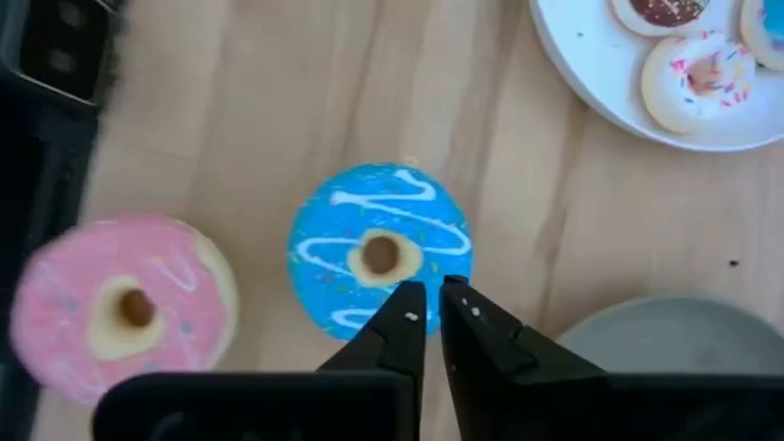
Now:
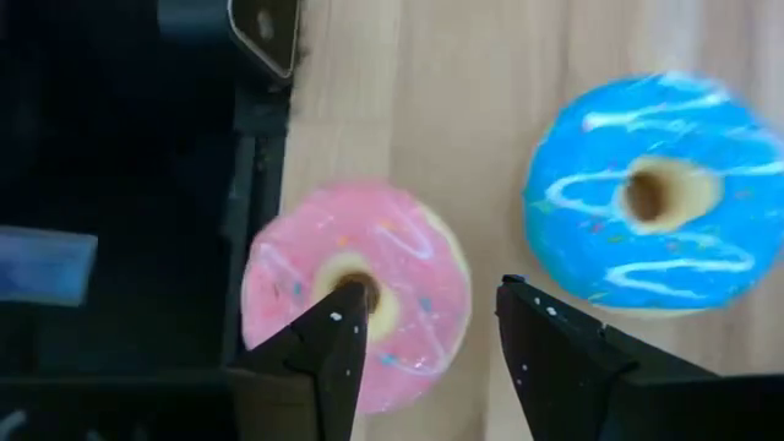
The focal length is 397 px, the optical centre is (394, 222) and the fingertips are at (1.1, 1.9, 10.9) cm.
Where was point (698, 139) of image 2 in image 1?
[411, 223]
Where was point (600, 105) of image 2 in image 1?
[348, 185]
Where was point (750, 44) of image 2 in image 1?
[482, 148]
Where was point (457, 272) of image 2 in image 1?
[220, 302]
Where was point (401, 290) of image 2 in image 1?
[167, 313]
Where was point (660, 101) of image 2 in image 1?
[387, 191]
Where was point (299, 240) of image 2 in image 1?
[79, 263]
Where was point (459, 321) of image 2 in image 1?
[217, 340]
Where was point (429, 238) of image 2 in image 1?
[196, 274]
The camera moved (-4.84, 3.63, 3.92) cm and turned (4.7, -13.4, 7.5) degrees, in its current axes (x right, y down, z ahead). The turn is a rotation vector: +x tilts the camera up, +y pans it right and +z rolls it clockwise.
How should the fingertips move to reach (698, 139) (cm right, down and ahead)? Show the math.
Match in image 1: (411, 223)
Lens distortion: small
Without the rotation = (411, 223) rotated by (-4.7, 13.4, -7.5) degrees = (509, 248)
Disparity in x = 509 − 698 = -189 px
Pixels from centre = 509 − 394 = 115 px
Depth = (focal length × move right − pixels from centre × move ahead) / disparity = (397 × (-4.84) − 115 × 3.92) / (-189) = (-1921.48 − 450.8) / (-189) = -2372.28 / (-189) = 12.6 cm
Right of the camera = (x − centre x) × depth / focal length = (698 − 394) × 12.6 / 397 = 9.6 cm
Down from the camera = (y − centre y) × depth / focal length = (139 − 222) × 12.6 / 397 = -2.6 cm
From the fingertips = (right, down, depth) − fingertips = (9.6, -2.6, 12.6) − (1.1, 1.9, 10.9) = (8.5, -4.5, 1.7) cm
Would the fingertips close on that exact spot? no
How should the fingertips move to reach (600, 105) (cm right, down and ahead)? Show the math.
Match in image 1: (348, 185)
Lens distortion: small
Without the rotation = (348, 185) rotated by (-4.7, 13.4, -7.5) degrees = (439, 218)
Disparity in x = 439 − 600 = -161 px
Pixels from centre = 439 − 394 = 45 px
Depth = (focal length × move right − pixels from centre × move ahead) / disparity = (397 × (-4.84) − 45 × 3.92) / (-161) = (-1921.48 − 176.4) / (-161) = -2097.88 / (-161) = 13.0 cm
Right of the camera = (x − centre x) × depth / focal length = (600 − 394) × 13.0 / 397 = 6.7 cm
Down from the camera = (y − centre y) × depth / focal length = (105 − 222) × 13.0 / 397 = -3.8 cm
From the fingertips = (right, down, depth) − fingertips = (6.7, -3.8, 13.0) − (1.1, 1.9, 10.9) = (5.6, -5.7, 2.1) cm
Would the fingertips close on that exact spot? no
